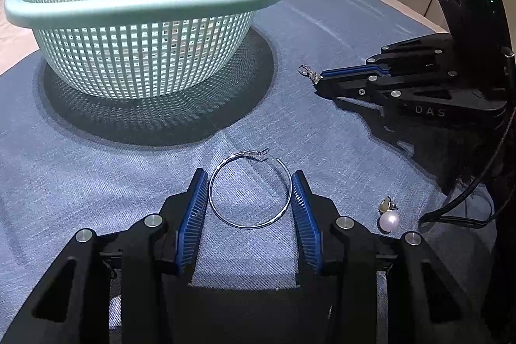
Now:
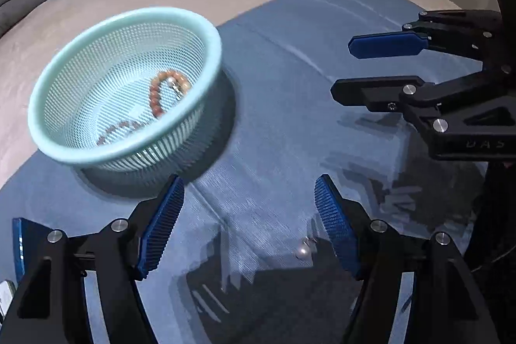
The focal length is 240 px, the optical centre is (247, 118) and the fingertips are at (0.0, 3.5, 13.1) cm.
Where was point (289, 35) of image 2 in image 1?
[317, 14]
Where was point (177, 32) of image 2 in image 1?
out of view
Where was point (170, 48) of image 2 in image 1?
out of view
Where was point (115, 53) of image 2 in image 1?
out of view
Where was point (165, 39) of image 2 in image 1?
out of view
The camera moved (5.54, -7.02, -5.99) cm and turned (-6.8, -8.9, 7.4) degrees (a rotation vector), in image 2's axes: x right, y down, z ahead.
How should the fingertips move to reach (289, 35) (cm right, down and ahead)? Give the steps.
Same point in image 1: (317, 14)
Lens distortion: too large to triangulate
Depth by eye ≈ 31.8 cm
Right of the camera ≈ 6.0 cm
Down from the camera ≈ -11.6 cm
Offset = (right, down, depth) − fingertips = (6.0, -11.6, 31.8) − (0.0, 3.5, 13.1) = (6.0, -15.1, 18.7) cm
Between the fingers? no
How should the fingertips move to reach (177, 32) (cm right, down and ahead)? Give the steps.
Same point in image 1: out of view, so can't triangulate
Depth by eye ≈ 25.5 cm
Right of the camera ≈ -8.0 cm
Down from the camera ≈ -9.9 cm
Offset = (right, down, depth) − fingertips = (-8.0, -9.9, 25.5) − (0.0, 3.5, 13.1) = (-8.0, -13.4, 12.4) cm
Between the fingers? no
